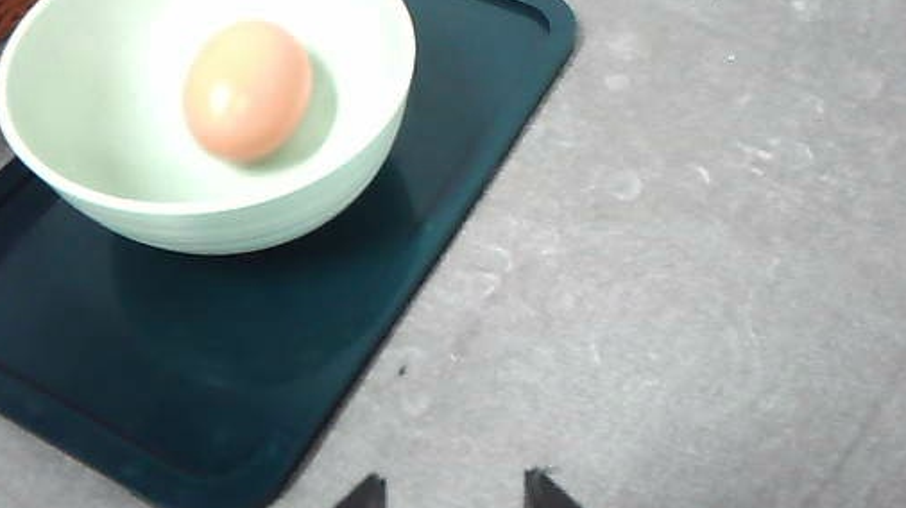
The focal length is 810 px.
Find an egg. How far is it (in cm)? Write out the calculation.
Pixel: (251, 76)
Opposite edges: (215, 155), (279, 27)
Apparent size = sqrt((279 - 215)^2 + (155 - 27)^2) = 143 px
Real size: about 5.2 cm
Distance from the camera = focal length * real size / apparent size = 810 * 5.2 / 143 = 29.5 cm
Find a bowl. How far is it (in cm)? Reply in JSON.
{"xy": [92, 67], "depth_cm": 28.5}
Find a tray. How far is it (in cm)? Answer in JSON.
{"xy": [183, 374], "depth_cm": 27.0}
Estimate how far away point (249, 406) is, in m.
0.263
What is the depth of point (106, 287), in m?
0.288
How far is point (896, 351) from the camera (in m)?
0.280
